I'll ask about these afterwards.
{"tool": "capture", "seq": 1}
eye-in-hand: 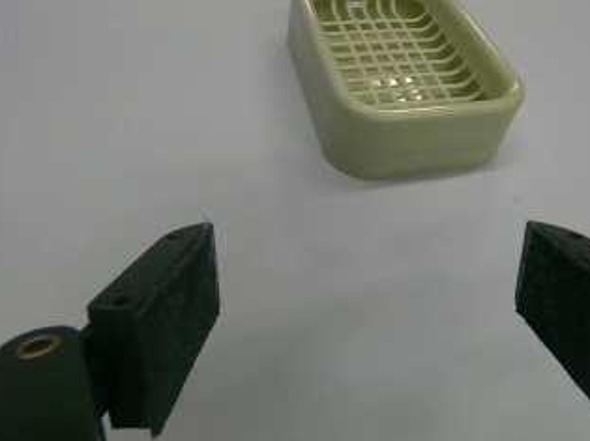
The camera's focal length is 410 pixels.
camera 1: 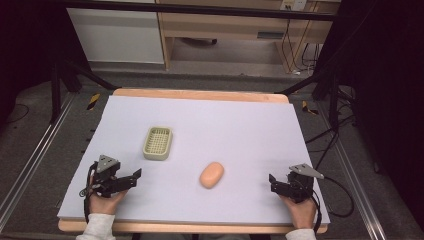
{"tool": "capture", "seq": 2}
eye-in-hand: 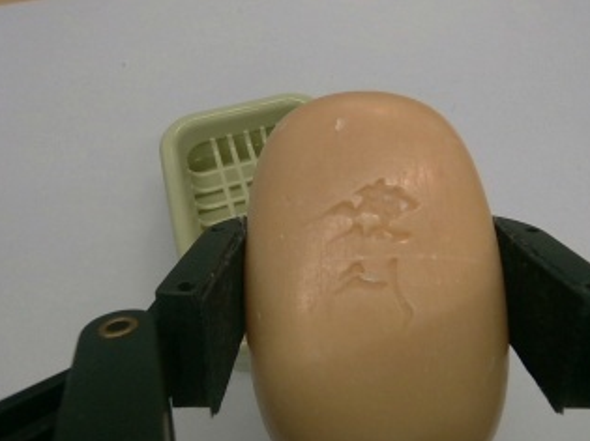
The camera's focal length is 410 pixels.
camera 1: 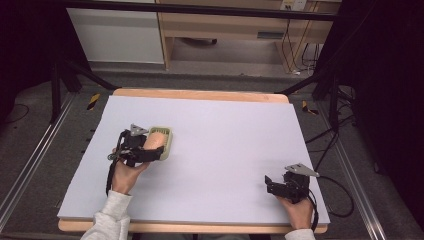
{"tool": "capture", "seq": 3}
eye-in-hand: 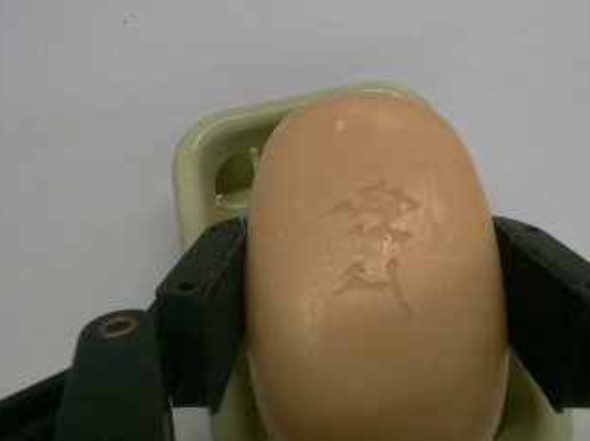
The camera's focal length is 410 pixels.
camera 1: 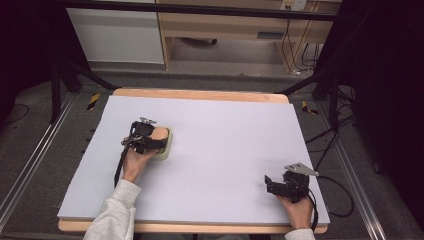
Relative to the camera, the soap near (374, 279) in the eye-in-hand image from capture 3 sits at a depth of 7 centimeters.
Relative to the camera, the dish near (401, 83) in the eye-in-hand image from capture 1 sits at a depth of 19 centimeters.
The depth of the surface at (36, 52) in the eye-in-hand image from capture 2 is 28 centimeters.
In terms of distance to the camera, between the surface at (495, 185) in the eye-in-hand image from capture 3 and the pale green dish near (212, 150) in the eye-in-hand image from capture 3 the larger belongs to the surface at (495, 185) in the eye-in-hand image from capture 3.
